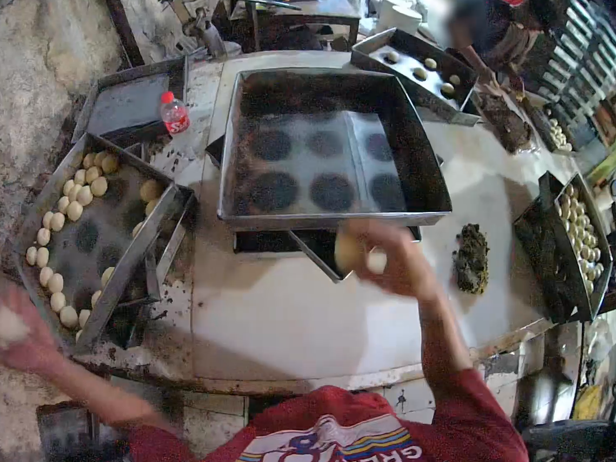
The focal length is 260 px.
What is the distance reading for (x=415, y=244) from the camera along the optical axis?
0.285 m

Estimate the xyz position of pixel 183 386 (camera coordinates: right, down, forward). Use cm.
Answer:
(-26.7, 34.2, 43.6)

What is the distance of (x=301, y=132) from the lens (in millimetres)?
547

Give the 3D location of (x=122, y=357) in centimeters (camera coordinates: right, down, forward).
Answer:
(-45.1, 31.2, 45.3)

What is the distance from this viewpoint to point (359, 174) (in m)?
0.506

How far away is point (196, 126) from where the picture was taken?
0.706m

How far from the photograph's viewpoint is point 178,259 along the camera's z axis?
21.89 inches

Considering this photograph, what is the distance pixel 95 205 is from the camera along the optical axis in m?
0.454

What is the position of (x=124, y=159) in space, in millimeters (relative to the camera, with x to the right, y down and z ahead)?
(-433, -177, 481)

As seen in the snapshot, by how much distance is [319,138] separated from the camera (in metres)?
0.542

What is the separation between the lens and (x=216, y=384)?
1.477 ft

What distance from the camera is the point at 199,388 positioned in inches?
17.39
